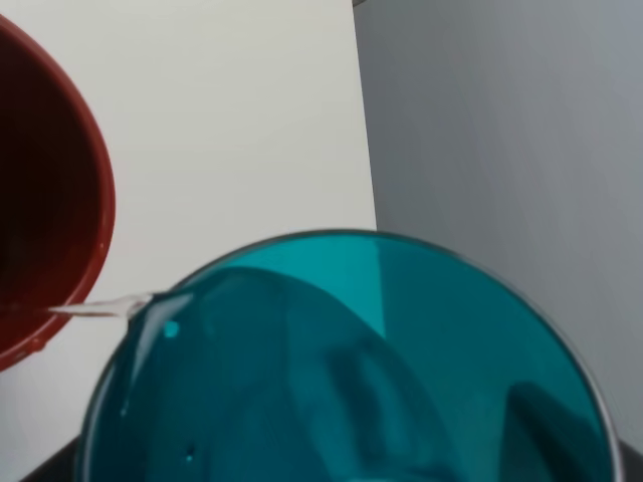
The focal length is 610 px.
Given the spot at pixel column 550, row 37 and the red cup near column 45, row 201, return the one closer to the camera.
the red cup near column 45, row 201
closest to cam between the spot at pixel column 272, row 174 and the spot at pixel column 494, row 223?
the spot at pixel column 272, row 174
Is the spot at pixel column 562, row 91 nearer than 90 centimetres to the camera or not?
yes
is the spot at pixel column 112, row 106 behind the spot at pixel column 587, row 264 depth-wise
no
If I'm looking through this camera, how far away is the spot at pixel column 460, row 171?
roughly 45.7 centimetres
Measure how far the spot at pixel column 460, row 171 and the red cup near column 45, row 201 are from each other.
roughly 34.2 centimetres
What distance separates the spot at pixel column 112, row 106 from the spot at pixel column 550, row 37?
roughly 29.3 centimetres
